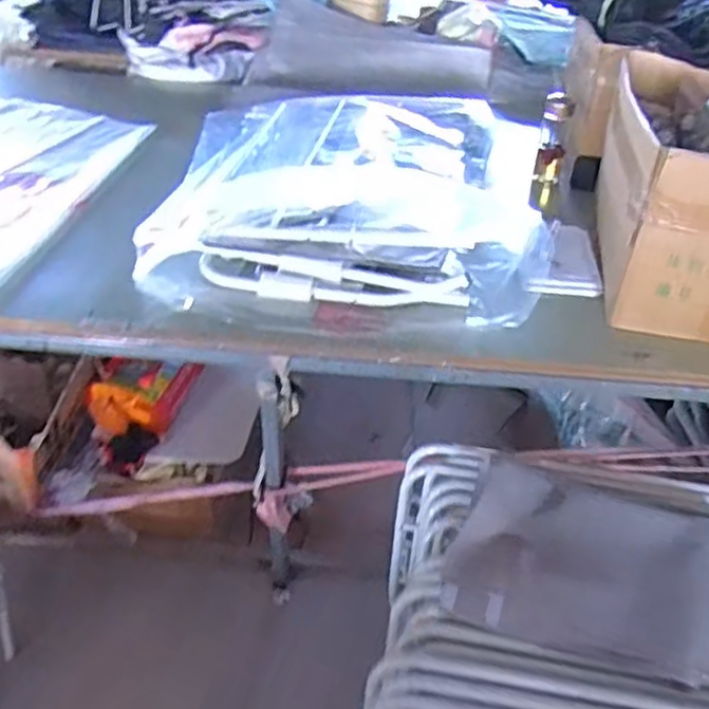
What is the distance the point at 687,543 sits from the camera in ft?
3.734

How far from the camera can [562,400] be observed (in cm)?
191.0

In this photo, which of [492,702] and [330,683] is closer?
[492,702]

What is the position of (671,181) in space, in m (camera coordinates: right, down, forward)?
(0.476, -0.260, 1.049)

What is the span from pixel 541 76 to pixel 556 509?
4.618ft

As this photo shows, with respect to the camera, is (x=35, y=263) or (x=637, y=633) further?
(x=35, y=263)

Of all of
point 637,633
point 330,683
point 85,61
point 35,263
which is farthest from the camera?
point 85,61

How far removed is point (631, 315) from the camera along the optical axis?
3.823 ft

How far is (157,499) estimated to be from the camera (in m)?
1.471

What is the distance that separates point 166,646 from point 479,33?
1890 millimetres

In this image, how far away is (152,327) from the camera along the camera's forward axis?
45.14 inches

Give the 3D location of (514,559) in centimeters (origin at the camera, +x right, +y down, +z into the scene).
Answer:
(25.9, 33.3, 113.5)

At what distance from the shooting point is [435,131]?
1.628 metres

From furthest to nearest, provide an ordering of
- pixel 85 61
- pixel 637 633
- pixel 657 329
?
pixel 85 61 → pixel 657 329 → pixel 637 633

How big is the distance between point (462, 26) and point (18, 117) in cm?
130.2

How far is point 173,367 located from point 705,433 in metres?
1.412

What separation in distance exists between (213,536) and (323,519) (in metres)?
0.272

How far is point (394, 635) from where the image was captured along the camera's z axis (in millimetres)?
1139

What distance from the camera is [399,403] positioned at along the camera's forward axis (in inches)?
80.55

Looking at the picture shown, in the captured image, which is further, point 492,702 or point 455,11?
point 455,11

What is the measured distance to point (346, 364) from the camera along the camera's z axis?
117.4cm

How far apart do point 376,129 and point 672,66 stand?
62.1 centimetres

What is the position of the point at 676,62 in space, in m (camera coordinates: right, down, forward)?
(0.647, -0.586, 1.404)
